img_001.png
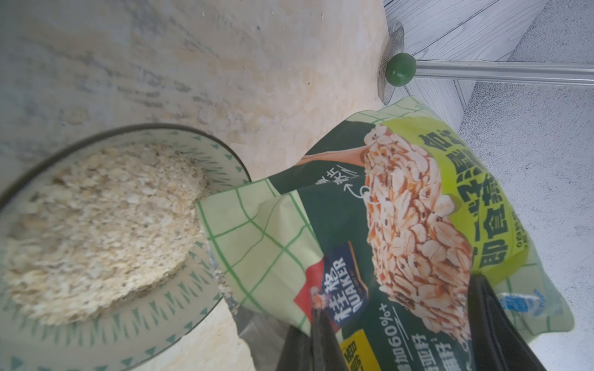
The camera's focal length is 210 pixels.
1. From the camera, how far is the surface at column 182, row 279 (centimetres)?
14.9 cm
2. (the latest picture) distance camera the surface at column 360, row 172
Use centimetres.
12.3 cm
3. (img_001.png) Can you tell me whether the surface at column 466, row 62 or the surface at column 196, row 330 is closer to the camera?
The surface at column 196, row 330
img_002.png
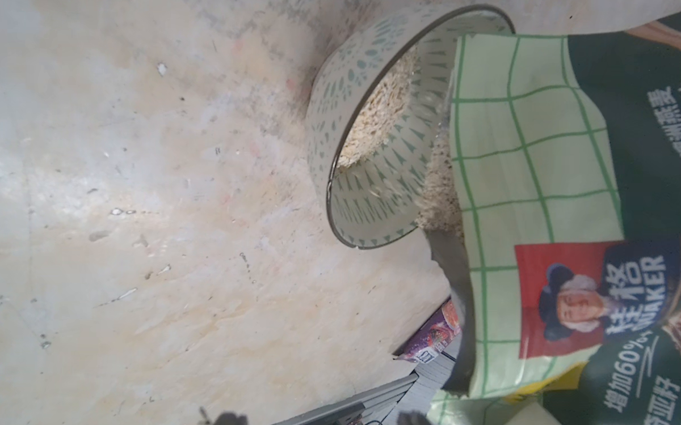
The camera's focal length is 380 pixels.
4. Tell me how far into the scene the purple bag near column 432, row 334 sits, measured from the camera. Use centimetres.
58.7 cm
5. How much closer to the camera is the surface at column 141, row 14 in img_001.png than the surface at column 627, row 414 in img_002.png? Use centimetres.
4.2 cm
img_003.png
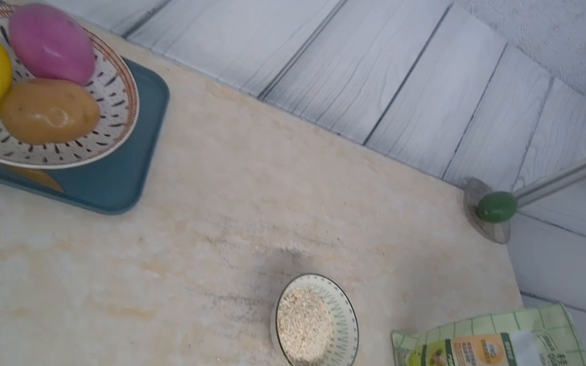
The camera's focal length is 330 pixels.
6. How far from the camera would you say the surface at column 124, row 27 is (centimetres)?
45.9 cm
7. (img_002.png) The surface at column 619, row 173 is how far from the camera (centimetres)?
12.9 cm
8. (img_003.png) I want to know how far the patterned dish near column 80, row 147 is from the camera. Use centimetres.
33.7 cm
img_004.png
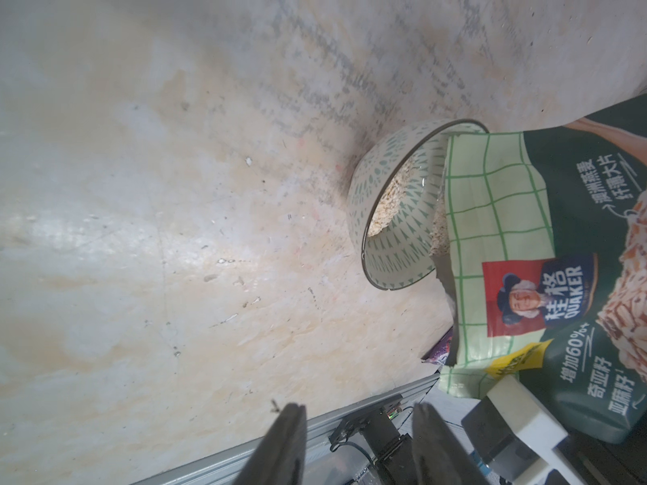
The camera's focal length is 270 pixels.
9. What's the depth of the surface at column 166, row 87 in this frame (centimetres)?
12.7 cm
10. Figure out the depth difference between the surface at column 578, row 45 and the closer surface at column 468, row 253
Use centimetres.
13.1 cm
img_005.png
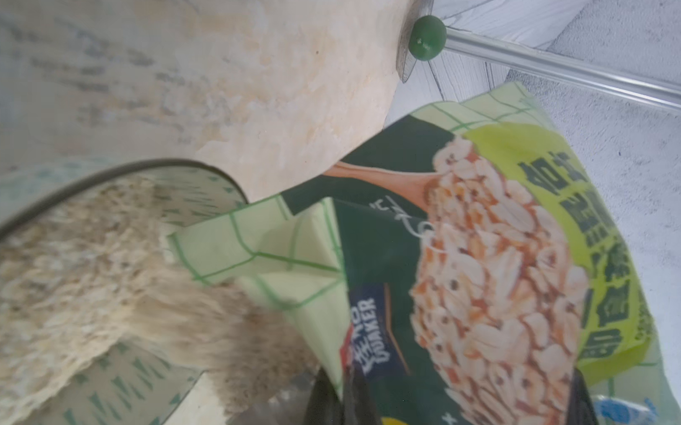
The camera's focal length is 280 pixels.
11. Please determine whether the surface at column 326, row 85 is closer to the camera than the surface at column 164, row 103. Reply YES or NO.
NO
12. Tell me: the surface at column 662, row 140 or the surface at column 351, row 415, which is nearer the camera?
The surface at column 351, row 415
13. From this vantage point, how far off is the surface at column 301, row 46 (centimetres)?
22.2 cm
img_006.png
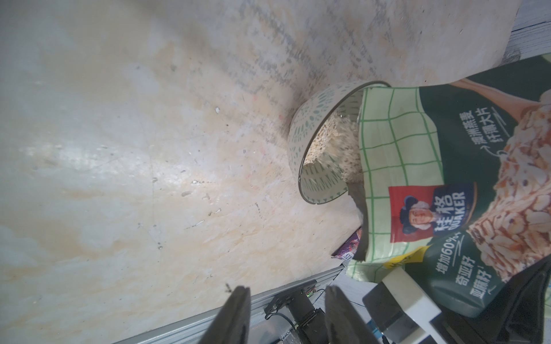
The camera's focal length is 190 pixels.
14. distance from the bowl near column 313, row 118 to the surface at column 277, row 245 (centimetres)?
25.2 cm
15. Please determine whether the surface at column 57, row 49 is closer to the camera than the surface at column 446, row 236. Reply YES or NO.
YES
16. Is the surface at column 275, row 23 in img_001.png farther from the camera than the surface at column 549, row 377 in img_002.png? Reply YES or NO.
YES
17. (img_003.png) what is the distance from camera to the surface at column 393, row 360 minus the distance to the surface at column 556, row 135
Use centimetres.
-25.9 cm
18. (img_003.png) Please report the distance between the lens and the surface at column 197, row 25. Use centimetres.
47.9 cm
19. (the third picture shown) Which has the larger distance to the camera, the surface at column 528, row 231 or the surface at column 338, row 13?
The surface at column 528, row 231
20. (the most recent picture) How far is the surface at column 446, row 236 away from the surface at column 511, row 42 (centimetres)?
55.1 cm
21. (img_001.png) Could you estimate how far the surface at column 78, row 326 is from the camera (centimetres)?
10.4 cm
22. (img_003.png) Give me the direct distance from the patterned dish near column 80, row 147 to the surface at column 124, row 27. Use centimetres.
20.6 cm
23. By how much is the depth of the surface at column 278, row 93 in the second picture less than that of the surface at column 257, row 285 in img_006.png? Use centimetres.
20.8 cm
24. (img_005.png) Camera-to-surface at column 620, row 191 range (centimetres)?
54.2 cm
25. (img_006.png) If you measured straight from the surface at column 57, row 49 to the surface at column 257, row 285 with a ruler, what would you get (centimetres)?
39.9 cm
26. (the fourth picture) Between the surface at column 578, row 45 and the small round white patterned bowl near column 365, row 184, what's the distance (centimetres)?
30.3 cm
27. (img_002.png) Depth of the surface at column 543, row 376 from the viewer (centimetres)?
14.0 cm
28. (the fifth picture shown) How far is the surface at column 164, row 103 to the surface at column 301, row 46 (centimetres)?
12.8 cm
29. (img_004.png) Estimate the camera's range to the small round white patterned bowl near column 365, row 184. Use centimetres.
15.3 cm
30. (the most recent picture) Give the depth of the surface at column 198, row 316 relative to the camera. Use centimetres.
32.6 cm
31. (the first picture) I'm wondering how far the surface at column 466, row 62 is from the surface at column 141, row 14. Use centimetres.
62.7 cm
